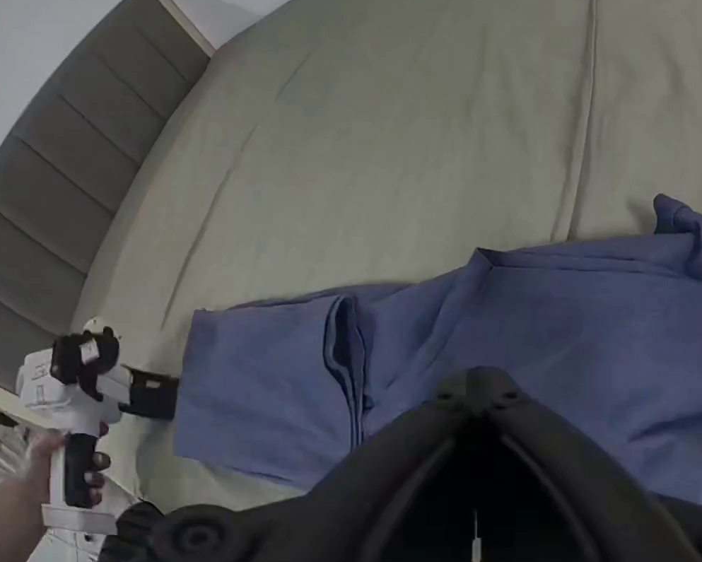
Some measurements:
Relative to the camera, is the spot at (247, 300) farther off than the spot at (589, 65)?
Options: No | Yes
-> Yes
Give the range difference of the spot at (168, 225) relative to the spot at (671, 11).
Options: 69.2 centimeters | 119.8 centimeters | 207.4 centimeters | 40.0 centimeters
-> 40.0 centimeters
dist the spot at (645, 15) to the spot at (309, 412)?
Options: 93.2 centimeters | 47.6 centimeters
-> 47.6 centimeters
I want to know how far the spot at (645, 15) is from the camera.
Options: 41.2 centimeters | 25.4 centimeters | 66.9 centimeters
-> 25.4 centimeters
